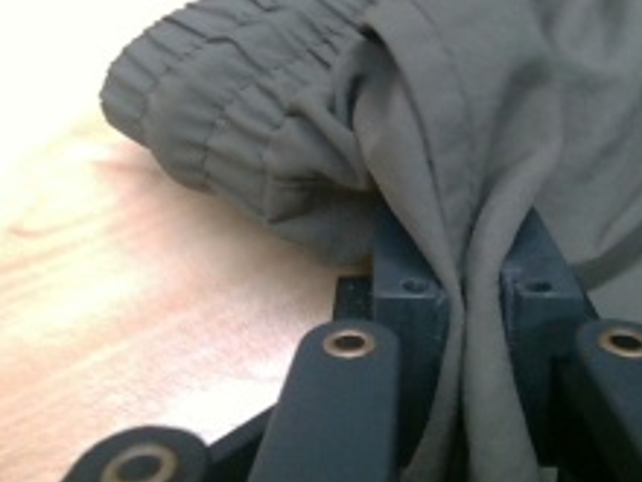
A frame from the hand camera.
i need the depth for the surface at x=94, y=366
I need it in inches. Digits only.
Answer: 4.9
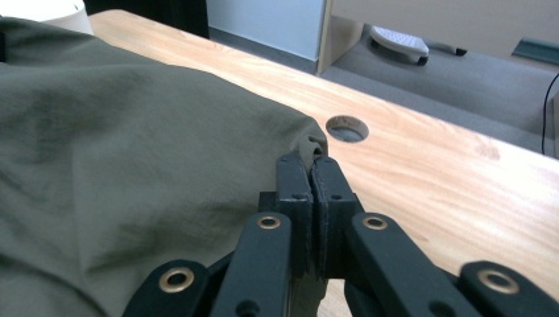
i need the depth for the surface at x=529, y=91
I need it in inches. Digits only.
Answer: 61.4
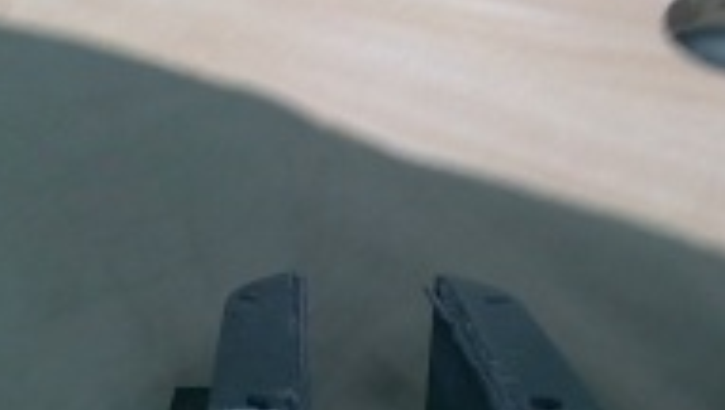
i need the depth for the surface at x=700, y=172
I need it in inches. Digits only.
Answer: 9.3
